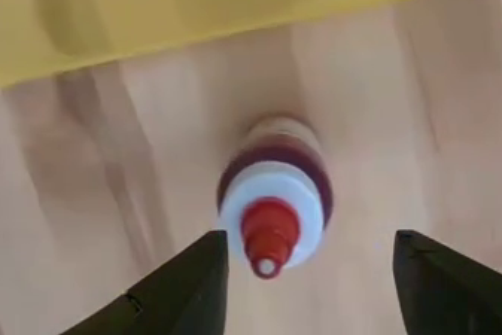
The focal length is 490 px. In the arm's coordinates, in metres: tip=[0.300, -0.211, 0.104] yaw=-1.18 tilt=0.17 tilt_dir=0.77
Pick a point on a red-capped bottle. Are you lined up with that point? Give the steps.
Red-capped bottle: pixel (276, 200)
Going straight down, the gripper lands at: (318, 235)
Offset right in the picture ≈ -0.010 m
Offset up in the picture ≈ 0.009 m
Picture right, in the arm's axes = (cos(yaw), sin(yaw)) = (cos(-1.18), sin(-1.18)) = (0.381, -0.925)
Picture up, in the arm's axes = (-sin(yaw), cos(yaw)) = (0.925, 0.381)
Move = offset right * picture right + offset up * picture up = -0.010 * (0.381, -0.925) + 0.009 * (0.925, 0.381) = (0.005, 0.013) m
New position = tip + move = (0.300, -0.211) + (0.005, 0.013) = (0.305, -0.198) m
Distance to move = sqrt(0.005^2 + 0.013^2) = 0.014 m
Lined up (within 0.02 m)? 0.014 < 0.02, so yes
